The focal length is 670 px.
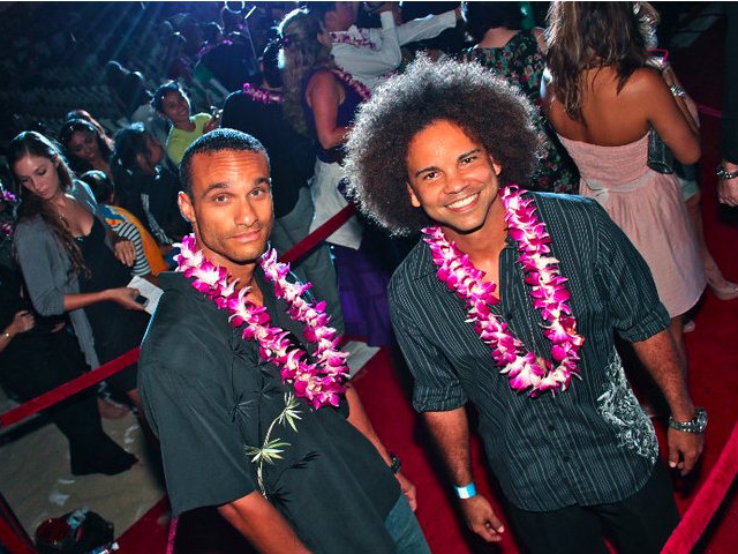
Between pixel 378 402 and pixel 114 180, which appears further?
pixel 114 180

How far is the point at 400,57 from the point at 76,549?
355 centimetres

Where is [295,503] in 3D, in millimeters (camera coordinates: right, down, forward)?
(-210, 649, 1916)

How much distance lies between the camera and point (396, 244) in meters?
4.37

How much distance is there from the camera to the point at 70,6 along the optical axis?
1498 cm

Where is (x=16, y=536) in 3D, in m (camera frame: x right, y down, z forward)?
(-1.66, 1.22, 3.17)

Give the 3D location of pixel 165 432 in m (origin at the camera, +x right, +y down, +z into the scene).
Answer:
(-0.50, 0.38, 1.66)

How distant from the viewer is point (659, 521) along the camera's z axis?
2043 millimetres

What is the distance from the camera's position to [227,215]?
6.47 ft

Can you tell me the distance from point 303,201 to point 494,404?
2.70 metres

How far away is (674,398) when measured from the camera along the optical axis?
2045 millimetres

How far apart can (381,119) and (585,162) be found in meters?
1.13

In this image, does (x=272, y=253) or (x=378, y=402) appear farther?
(x=378, y=402)

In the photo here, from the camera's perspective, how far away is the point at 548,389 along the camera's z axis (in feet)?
6.27

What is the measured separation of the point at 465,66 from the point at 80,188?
2652 millimetres

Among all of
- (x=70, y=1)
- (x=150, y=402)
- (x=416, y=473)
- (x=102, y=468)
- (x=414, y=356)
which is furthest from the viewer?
(x=70, y=1)

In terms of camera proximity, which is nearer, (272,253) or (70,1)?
(272,253)

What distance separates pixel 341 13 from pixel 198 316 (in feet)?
9.84

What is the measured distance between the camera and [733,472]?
176 centimetres

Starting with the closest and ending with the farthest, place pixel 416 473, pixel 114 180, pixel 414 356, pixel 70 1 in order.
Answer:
1. pixel 414 356
2. pixel 416 473
3. pixel 114 180
4. pixel 70 1

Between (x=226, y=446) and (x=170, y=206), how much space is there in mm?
3781

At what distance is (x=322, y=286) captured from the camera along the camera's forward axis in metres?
4.47

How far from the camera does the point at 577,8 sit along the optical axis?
7.83 feet
